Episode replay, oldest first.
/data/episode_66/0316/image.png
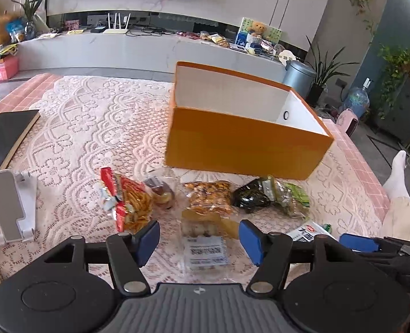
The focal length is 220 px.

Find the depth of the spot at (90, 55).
139.9 centimetres or so.
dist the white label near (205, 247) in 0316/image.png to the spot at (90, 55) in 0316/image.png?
About 178.9 centimetres.
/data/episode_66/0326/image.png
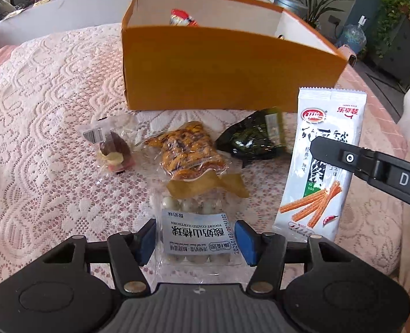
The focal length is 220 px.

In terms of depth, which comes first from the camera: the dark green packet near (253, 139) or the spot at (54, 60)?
The dark green packet near (253, 139).
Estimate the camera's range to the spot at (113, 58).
About 31.6 centimetres from the camera.
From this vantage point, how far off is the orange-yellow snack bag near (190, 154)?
Its depth is about 20.5 centimetres.
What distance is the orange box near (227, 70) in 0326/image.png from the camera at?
Close to 22.5 centimetres.
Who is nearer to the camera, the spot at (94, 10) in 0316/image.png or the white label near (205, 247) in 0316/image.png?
That's the white label near (205, 247) in 0316/image.png.
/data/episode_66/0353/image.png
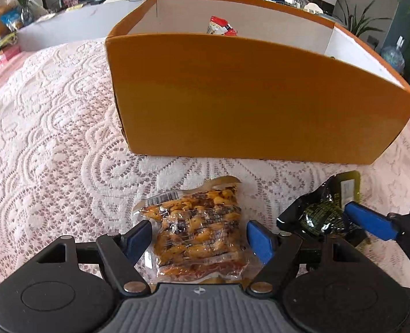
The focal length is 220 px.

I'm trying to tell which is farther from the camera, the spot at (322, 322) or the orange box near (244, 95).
The orange box near (244, 95) is further.
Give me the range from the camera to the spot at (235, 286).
Looks like 6.1 centimetres.
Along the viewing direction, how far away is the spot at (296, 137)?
Around 17.7 centimetres.
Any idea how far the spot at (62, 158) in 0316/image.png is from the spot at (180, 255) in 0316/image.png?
It comes to 25.5 centimetres.
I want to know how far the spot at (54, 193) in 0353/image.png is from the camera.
Maybe 16.3 centimetres.
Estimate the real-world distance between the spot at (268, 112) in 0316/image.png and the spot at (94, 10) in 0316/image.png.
~183.4 centimetres
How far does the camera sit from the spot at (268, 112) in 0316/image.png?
Maybe 53.0 centimetres.
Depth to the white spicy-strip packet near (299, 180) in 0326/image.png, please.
About 16.4 centimetres.
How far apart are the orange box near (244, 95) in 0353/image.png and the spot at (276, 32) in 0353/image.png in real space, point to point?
About 22.4 centimetres apart.
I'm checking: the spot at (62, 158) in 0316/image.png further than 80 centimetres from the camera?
Nope.
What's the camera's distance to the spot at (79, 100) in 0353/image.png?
About 23.8 centimetres from the camera.
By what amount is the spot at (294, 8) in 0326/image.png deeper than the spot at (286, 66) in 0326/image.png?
It's 90.6 centimetres deeper.
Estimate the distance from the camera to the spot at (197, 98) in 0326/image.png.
Somewhere near 25.6 centimetres.
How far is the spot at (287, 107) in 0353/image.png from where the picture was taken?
I'd estimate 14.9 centimetres.
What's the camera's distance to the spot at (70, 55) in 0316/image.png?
135.6 centimetres from the camera.
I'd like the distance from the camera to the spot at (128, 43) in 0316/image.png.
Maybe 139.8 centimetres.
